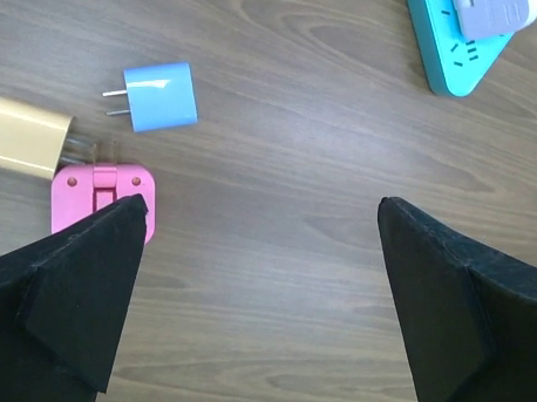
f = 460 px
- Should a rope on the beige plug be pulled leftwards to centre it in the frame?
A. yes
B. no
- B
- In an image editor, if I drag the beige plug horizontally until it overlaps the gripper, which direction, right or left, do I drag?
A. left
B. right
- B
